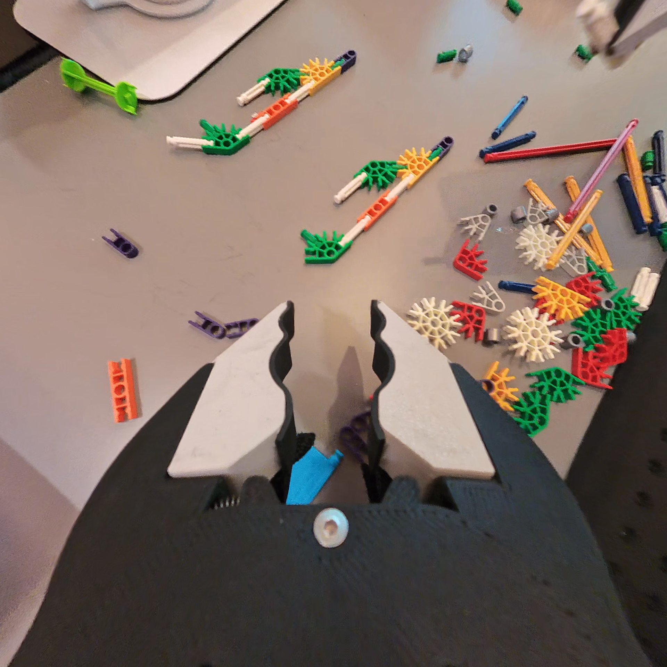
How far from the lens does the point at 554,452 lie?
0.600 feet

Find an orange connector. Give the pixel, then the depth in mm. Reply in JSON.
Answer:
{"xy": [122, 389], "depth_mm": 175}

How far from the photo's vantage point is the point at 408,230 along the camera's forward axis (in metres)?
0.216

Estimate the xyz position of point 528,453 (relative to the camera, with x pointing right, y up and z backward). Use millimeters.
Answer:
(46, -28, -65)

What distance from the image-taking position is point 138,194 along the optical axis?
0.209m

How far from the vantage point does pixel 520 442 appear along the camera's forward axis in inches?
2.67

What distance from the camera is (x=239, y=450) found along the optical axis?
0.066 meters

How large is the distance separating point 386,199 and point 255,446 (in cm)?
20.5

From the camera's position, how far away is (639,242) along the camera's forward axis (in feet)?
0.743

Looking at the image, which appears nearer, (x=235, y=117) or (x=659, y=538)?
(x=659, y=538)

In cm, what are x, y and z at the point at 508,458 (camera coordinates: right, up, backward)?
(4.0, -2.9, -6.4)

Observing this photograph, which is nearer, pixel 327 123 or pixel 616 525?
pixel 616 525

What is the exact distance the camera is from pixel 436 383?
3.34 inches

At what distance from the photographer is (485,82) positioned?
258mm

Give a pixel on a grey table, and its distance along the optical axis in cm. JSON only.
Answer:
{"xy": [108, 202], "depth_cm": 20.5}

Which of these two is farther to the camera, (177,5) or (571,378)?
(177,5)

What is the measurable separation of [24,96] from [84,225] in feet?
0.430

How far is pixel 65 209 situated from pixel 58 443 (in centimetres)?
16.1

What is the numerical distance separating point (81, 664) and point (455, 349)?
0.201 metres
